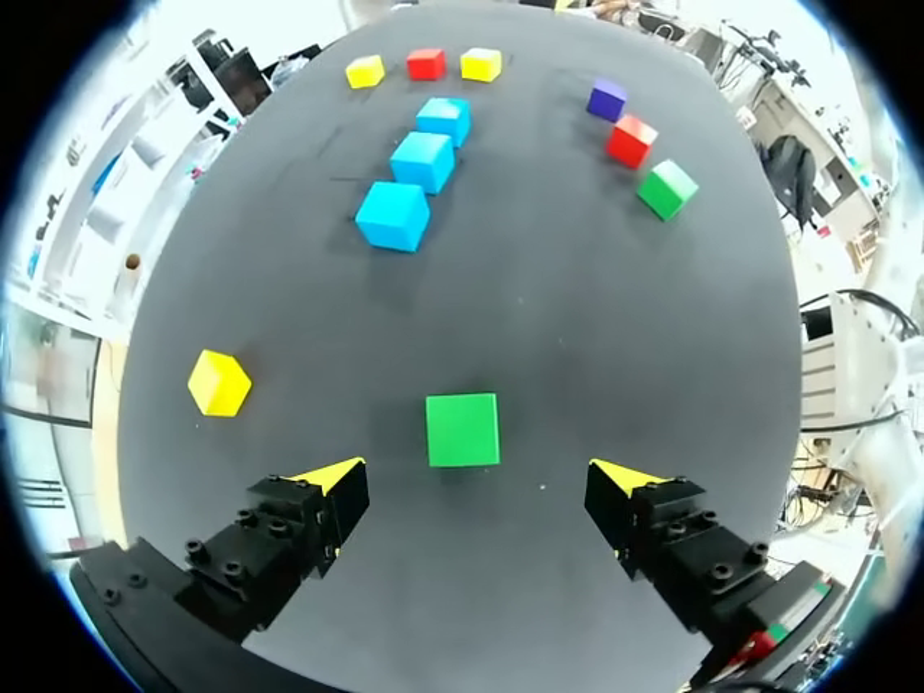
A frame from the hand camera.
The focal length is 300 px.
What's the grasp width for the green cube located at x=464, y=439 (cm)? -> 2.9cm
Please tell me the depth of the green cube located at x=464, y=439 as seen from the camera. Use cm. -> 12.2cm
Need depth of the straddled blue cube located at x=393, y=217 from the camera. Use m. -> 0.145m
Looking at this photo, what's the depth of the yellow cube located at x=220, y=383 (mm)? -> 132mm
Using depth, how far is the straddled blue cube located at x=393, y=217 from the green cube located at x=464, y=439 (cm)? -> 11.6cm
